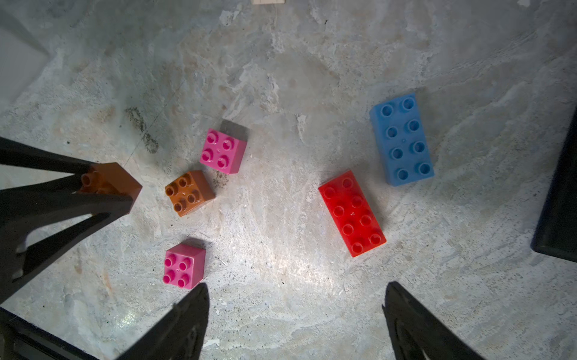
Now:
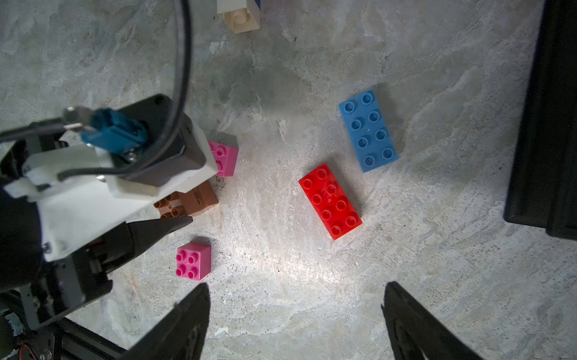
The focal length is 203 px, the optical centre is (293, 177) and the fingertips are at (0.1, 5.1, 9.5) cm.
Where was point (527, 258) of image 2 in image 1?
[549, 289]
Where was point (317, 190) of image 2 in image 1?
[339, 201]
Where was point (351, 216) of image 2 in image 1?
[375, 234]
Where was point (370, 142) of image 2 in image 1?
[407, 154]
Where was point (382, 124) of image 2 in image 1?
[421, 135]
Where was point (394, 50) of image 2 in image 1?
[439, 51]
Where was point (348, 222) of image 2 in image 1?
[372, 240]
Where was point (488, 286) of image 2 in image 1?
[506, 314]
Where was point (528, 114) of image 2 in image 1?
[573, 140]
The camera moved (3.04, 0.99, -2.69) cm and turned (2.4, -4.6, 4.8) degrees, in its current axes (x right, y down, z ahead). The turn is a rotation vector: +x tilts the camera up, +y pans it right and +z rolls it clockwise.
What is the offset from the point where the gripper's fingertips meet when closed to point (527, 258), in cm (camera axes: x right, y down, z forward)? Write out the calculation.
In image 1: (549, 289)
Lens distortion: small
Corrected for the turn = (549, 289) rotated by (-2.4, 4.6, -4.8) degrees = (614, 289)
Disparity in x = 614 - 527 = 87 px
Pixels from centre = 614 - 293 = 321 px
Depth = (focal length * move right - pixels from centre * move ahead) / disparity = (203 * 3.04 - 321 * (-2.69)) / 87 = (617.12 - (-863.49)) / 87 = 1480.61 / 87 = 17.0 cm
Right of the camera ~ 19.7 cm
Down from the camera ~ 6.4 cm
Offset = (right, down, depth) - fingertips = (19.7, 6.4, 17.0) - (0.1, 5.1, 9.5) = (19.6, 1.3, 7.5) cm
Between the fingers? no
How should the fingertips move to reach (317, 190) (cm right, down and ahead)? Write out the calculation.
In image 1: (339, 201)
Lens distortion: small
Corrected for the turn = (339, 201) rotated by (-2.4, 4.6, -4.8) degrees = (359, 206)
Disparity in x = 359 - 317 = 42 px
Pixels from centre = 359 - 293 = 66 px
Depth = (focal length * move right - pixels from centre * move ahead) / disparity = (203 * 3.04 - 66 * (-2.69)) / 42 = (617.12 - (-177.54)) / 42 = 794.66 / 42 = 18.9 cm
Right of the camera = (x - centre x) * depth / focal length = (317 - 293) * 18.9 / 203 = 2.2 cm
Down from the camera = (y - centre y) * depth / focal length = (190 - 177) * 18.9 / 203 = 1.2 cm
Offset = (right, down, depth) - fingertips = (2.2, 1.2, 18.9) - (0.1, 5.1, 9.5) = (2.1, -3.9, 9.4) cm
Between the fingers? no
